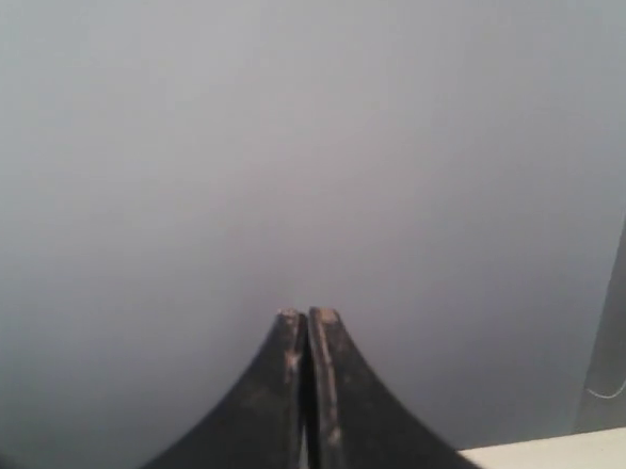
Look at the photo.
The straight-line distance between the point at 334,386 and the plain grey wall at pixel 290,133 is 56.2 cm.
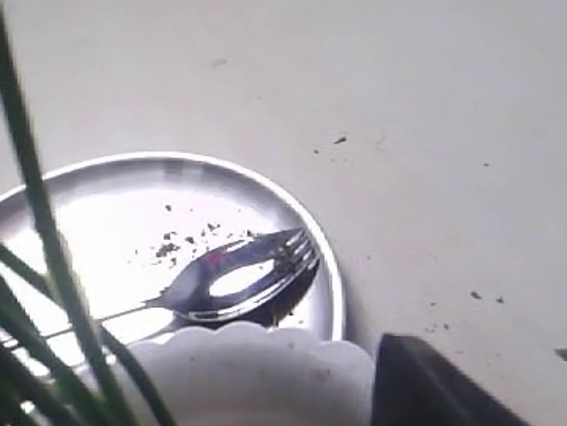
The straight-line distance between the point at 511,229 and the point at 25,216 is 22.1 cm.
